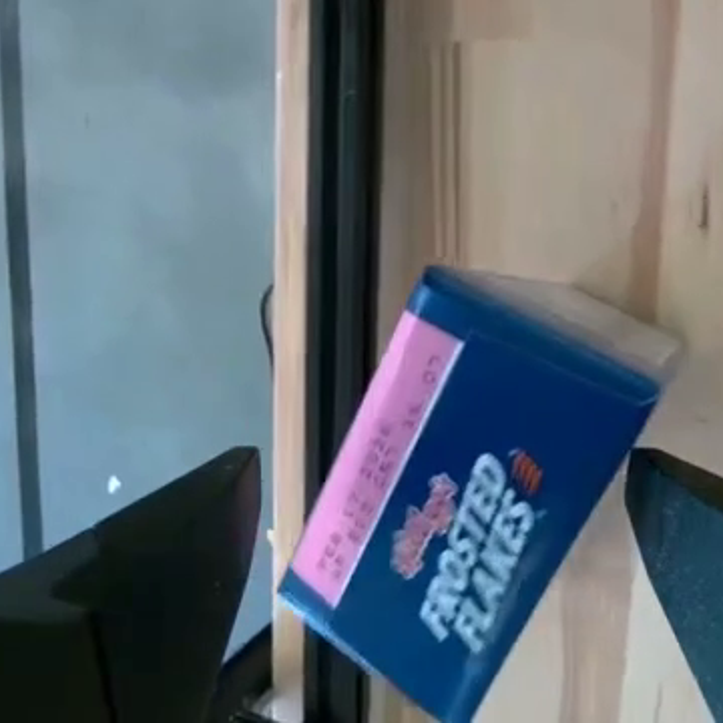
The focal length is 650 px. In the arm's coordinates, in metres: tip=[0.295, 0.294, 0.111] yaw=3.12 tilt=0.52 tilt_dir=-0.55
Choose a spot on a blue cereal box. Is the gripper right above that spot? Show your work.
Blue cereal box: at (521, 372)
Spot straight below the gripper: (454, 480)
Error right in the image ≈ 0.012 m
Error up in the image ≈ 0.018 m
Image right, in the arm's axes = (cos(yaw), sin(yaw)) = (cos(3.12), sin(3.12)) = (-1.000, 0.022)
Image up, in the arm's axes = (-sin(yaw), cos(yaw)) = (-0.022, -1.000)
Move = error right × image right + error up × image up = 0.012 × (-1.000, 0.022) + 0.018 × (-0.022, -1.000) = (-0.012, -0.018) m
Goal = tip + move = (0.295, 0.294) + (-0.012, -0.018) = (0.283, 0.276) m
Length of the move = √((-0.012)² + (-0.018)²) = 0.022 m
Lined up (within 0.02 m)? 0.022 ≥ 0.02, so no
